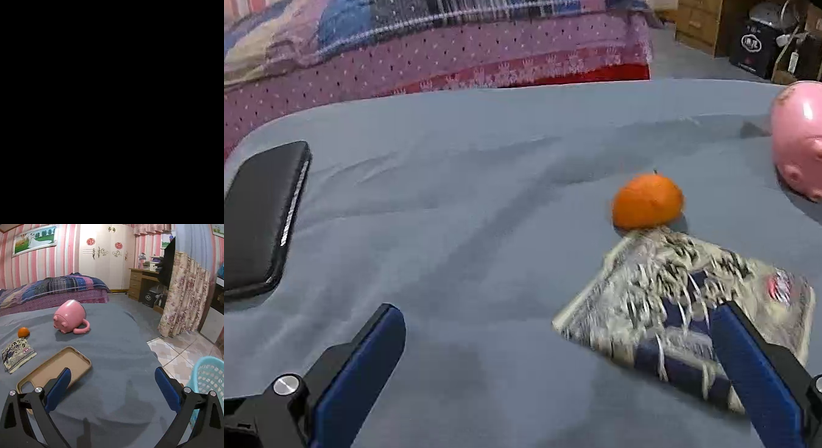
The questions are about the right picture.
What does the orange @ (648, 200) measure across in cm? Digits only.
4.4

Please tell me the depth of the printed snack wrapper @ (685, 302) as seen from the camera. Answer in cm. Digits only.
17.4

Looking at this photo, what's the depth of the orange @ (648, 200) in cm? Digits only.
21.6

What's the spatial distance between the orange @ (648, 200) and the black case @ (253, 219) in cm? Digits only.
27.1

